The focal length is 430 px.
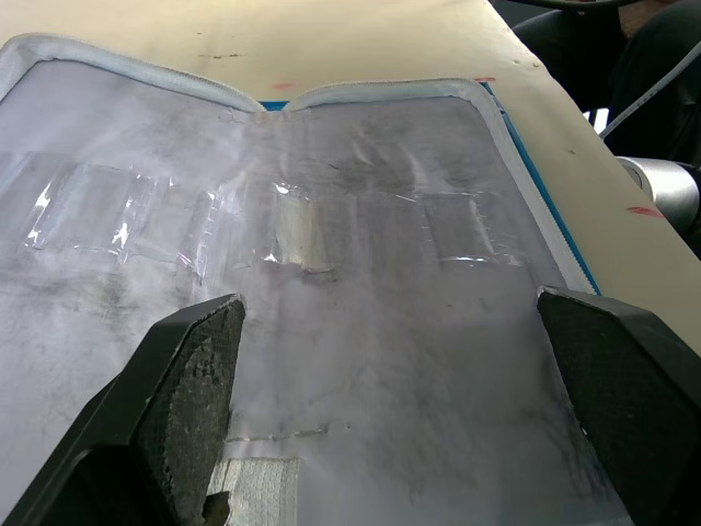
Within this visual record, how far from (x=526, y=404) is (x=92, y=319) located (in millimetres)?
98

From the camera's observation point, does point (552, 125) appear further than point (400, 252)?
Yes

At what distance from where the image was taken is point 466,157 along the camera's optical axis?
0.148m

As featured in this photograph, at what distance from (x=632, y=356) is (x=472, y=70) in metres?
0.180

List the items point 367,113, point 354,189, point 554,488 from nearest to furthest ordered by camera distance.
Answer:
point 554,488 → point 354,189 → point 367,113

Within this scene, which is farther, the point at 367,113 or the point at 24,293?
the point at 367,113

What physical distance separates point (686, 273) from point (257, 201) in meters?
0.125

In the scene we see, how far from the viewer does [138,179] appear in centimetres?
12.7

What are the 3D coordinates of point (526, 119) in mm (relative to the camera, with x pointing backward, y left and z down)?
(-176, -72, -58)

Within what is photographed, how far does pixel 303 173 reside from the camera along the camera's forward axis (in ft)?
0.455

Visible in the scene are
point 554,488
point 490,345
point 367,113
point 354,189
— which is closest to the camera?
point 554,488

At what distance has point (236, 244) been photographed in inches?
4.63

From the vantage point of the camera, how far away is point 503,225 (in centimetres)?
12.4

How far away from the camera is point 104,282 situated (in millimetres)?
105

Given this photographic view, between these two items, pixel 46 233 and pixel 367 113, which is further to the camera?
pixel 367 113

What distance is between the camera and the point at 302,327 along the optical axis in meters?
0.102

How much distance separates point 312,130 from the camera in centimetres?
15.7

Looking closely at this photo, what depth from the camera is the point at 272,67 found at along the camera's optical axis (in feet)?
0.701

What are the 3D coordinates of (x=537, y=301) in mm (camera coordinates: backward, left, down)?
(-106, -46, 10)

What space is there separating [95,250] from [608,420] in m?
0.119

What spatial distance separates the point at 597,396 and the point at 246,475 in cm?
6.5

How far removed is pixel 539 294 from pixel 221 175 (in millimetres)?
98

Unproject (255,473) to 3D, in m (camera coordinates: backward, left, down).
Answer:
(-0.081, 0.018, 0.040)
